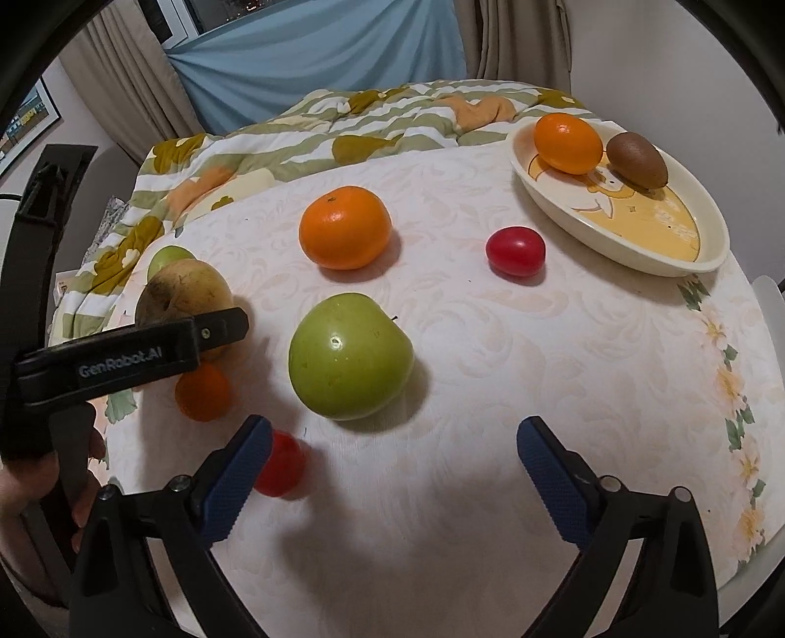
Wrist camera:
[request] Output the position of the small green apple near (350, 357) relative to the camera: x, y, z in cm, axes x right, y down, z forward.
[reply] (-1.6, 0.8, 11.0)
